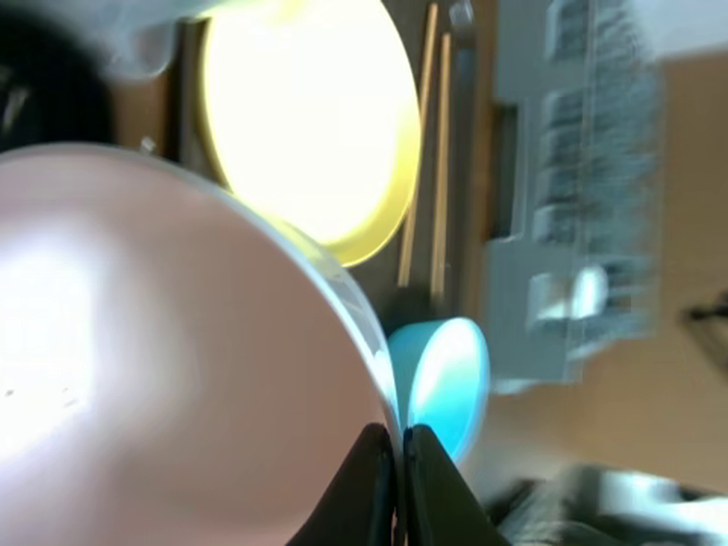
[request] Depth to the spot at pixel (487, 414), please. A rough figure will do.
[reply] It's roughly 57 centimeters from the lens.
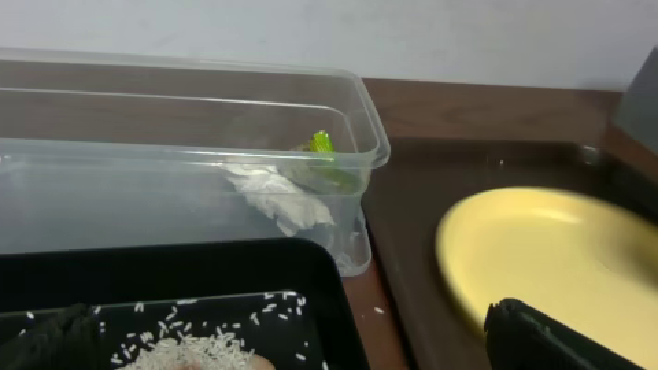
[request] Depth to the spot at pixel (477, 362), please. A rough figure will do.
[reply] It's roughly 28 centimeters from the lens.
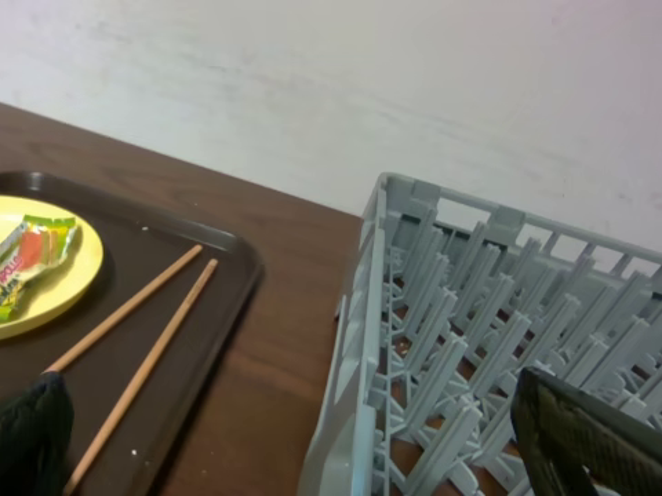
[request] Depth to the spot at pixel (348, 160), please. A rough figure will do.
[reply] It's roughly 58 centimeters from the lens.
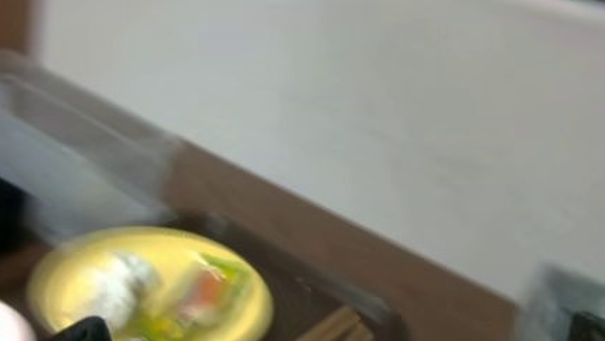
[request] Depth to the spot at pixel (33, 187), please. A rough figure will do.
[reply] It's roughly 45 centimeters from the lens.
